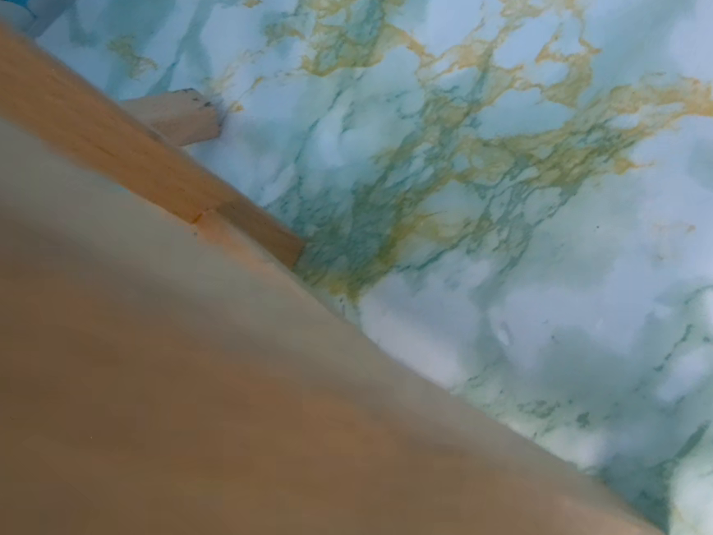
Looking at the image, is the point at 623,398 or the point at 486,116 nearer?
the point at 623,398

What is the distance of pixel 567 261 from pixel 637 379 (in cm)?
3.7

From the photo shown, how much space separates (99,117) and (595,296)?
14.0cm

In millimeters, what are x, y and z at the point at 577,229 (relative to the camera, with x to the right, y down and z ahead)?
(65, -10, 153)

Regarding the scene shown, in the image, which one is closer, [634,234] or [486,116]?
[634,234]

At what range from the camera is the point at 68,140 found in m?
0.17

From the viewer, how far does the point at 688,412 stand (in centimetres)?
13.2

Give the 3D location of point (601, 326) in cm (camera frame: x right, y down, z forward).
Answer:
(7.0, 1.7, 14.8)

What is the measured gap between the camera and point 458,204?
18.0cm

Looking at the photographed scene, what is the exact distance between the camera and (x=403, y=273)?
0.20 meters

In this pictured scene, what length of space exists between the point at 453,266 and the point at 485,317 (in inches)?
0.76

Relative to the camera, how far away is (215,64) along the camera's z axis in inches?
10.34

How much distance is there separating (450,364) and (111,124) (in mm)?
113

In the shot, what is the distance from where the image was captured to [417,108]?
0.19m

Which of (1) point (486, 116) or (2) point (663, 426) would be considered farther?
(1) point (486, 116)

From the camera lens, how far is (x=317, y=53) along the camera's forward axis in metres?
0.22

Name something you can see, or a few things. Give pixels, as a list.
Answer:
- easel bar (150, 403)

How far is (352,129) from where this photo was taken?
0.21m
